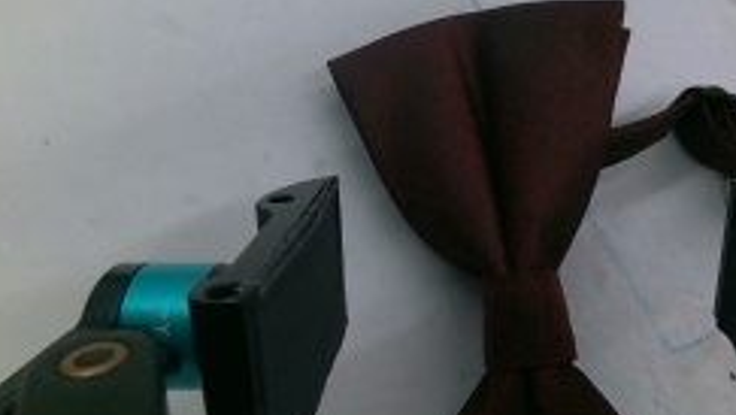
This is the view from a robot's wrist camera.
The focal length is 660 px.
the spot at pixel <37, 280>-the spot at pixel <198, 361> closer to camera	the spot at pixel <198, 361>
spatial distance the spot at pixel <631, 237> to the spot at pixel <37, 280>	11.6 cm
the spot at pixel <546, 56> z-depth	10.0 cm
